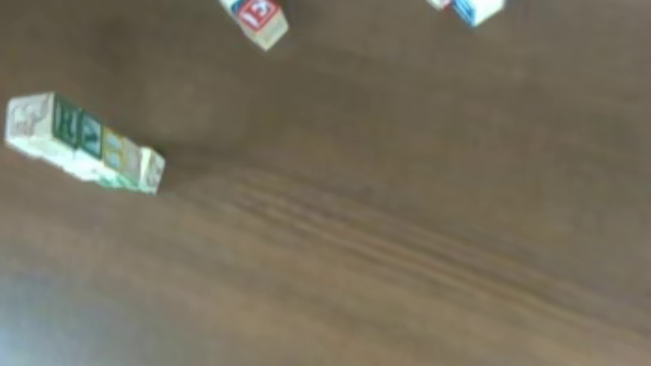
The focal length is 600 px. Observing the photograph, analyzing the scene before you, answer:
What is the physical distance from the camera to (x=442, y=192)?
1.559ft

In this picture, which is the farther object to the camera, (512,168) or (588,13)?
(588,13)

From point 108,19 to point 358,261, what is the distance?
13.14 inches

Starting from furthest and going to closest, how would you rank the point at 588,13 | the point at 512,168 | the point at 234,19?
the point at 234,19 → the point at 588,13 → the point at 512,168

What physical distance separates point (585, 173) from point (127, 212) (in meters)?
0.38

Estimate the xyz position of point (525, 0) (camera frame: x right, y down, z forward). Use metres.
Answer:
(0.173, -0.156, 0.515)

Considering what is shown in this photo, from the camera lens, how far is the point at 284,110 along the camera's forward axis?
52.0 centimetres

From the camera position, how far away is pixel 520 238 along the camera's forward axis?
0.46 metres

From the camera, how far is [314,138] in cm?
50.8

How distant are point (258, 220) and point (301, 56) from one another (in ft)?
0.49

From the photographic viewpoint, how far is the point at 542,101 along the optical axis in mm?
486

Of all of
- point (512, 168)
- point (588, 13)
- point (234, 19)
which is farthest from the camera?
point (234, 19)

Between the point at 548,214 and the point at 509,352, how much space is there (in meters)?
0.11

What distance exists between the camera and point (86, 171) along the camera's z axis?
1.472 feet

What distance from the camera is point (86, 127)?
41.3cm

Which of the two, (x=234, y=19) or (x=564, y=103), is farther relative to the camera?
(x=234, y=19)

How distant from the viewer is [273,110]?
0.52 meters

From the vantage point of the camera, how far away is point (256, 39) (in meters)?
0.53

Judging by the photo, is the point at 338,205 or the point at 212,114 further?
the point at 212,114

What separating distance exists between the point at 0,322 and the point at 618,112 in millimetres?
534

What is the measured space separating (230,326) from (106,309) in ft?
0.35

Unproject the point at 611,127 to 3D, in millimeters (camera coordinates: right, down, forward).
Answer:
(227, -44, 470)

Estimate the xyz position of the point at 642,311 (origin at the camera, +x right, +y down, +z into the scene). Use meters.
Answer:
(0.231, 0.093, 0.424)
